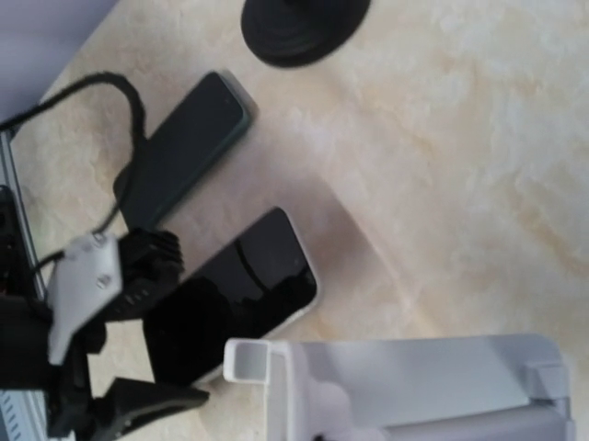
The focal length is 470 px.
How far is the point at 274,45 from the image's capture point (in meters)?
0.350

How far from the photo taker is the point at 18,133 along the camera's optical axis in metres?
0.562

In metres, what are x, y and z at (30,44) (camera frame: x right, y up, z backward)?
(-0.330, 0.224, -0.531)

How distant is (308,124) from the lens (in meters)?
0.334

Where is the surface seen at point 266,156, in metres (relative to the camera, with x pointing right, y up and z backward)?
(-0.018, 0.048, -0.347)

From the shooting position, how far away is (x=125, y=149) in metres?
0.433

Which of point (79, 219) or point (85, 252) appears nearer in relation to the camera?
point (85, 252)

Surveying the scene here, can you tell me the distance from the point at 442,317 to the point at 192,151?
0.754 feet

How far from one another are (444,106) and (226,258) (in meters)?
0.175

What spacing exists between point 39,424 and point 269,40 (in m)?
0.418

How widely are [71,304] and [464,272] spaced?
0.720 ft

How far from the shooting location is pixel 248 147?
0.357 m

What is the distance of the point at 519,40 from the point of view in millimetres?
269

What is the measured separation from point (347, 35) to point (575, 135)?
0.174m

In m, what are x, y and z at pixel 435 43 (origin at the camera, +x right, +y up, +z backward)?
(0.098, 0.120, -0.298)

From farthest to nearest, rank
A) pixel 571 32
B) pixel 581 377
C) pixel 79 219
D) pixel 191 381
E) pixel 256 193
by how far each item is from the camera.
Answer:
pixel 79 219, pixel 256 193, pixel 191 381, pixel 571 32, pixel 581 377

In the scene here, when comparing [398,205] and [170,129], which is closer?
[398,205]

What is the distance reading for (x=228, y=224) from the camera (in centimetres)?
34.9

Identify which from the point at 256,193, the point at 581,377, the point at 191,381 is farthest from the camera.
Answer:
the point at 256,193

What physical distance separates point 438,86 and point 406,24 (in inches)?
2.28

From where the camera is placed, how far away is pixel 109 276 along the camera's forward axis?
221 millimetres

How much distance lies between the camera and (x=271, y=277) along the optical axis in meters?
0.298
